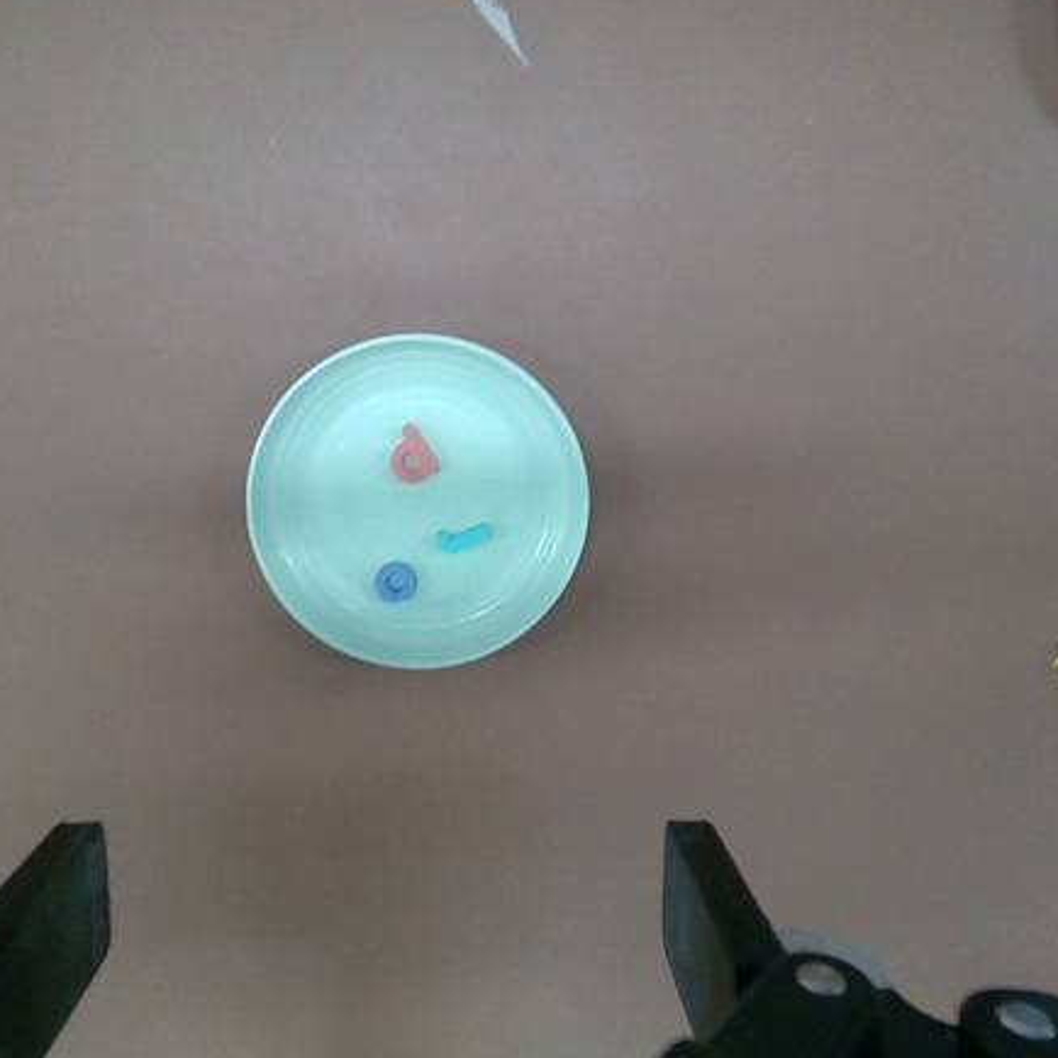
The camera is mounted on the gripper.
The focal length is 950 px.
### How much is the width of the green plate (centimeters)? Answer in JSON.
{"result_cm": 19.6}

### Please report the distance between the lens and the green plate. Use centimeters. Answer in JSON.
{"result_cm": 56.3}

